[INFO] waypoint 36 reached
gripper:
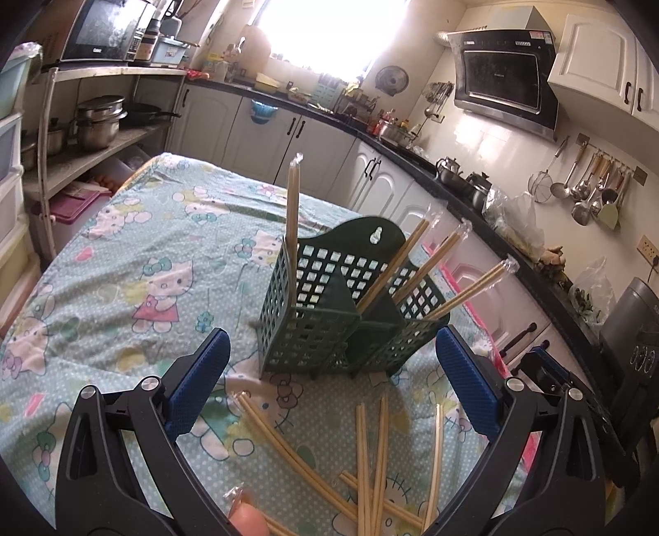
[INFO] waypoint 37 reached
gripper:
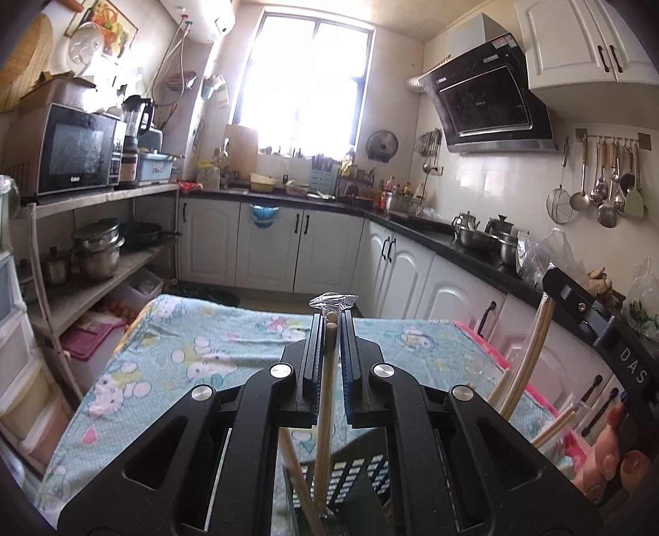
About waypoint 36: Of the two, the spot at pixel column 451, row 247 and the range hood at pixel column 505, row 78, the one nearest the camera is the spot at pixel column 451, row 247.
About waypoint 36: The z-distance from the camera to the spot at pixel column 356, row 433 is 0.21 meters.
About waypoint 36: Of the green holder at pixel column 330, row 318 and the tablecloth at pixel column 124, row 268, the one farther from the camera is the tablecloth.
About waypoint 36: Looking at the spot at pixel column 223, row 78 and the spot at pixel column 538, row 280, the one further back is the spot at pixel column 223, row 78.
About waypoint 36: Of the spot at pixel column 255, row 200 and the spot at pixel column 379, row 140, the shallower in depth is the spot at pixel column 255, row 200.
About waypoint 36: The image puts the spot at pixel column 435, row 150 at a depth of 1.66 meters.
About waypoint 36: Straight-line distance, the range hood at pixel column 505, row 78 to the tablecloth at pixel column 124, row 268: 1.73 meters.
